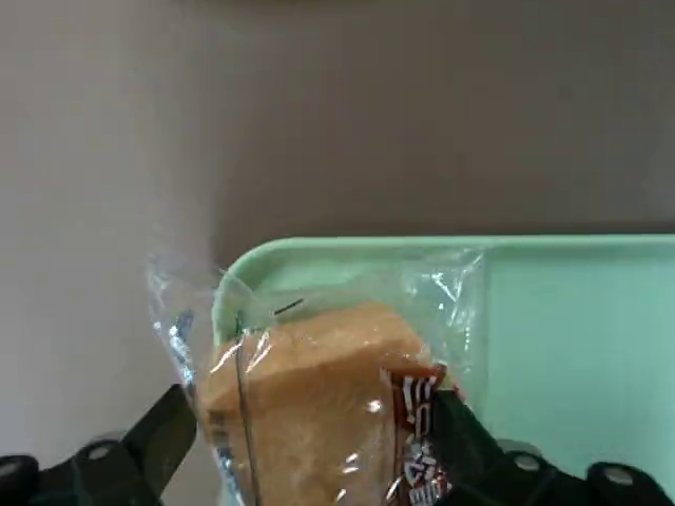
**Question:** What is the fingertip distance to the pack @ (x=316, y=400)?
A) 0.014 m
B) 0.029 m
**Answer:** B

